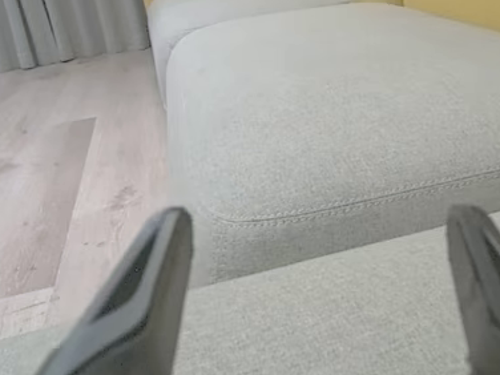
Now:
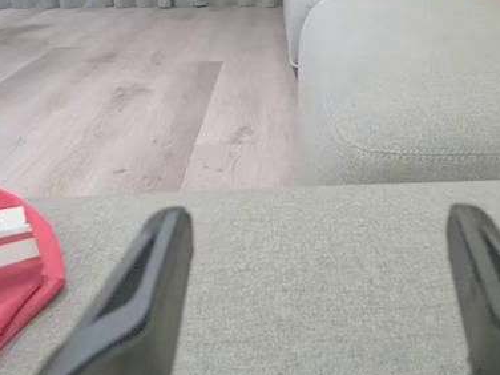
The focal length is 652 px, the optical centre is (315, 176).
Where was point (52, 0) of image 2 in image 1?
out of view
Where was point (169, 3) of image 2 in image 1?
[32, 63]
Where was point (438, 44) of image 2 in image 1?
[304, 72]
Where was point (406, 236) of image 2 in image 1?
out of view
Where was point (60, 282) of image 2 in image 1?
out of view
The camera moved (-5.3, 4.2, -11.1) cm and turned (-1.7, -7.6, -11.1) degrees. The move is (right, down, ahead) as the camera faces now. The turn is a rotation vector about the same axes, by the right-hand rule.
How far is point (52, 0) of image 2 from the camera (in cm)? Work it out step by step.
In image 1: out of view, so can't triangulate
Depth by eye ≈ 358.8 cm
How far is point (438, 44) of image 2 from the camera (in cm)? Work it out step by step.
In image 1: (304, 72)
Lens distortion: small
With the camera's turn undone = (304, 72) rotated by (1.7, 7.6, 11.1) degrees = (413, 59)
Disparity in x = 413 - 438 = -25 px
Pixels from centre = 413 - 315 = 98 px
Depth = (focal length × move right - pixels from centre × move ahead) / disparity = (652 × (-5.3) - 98 × (-11.1)) / (-25) = (-3455.6 - (-1087.8)) / (-25) = -2367.8 / (-25) = 94.7 cm
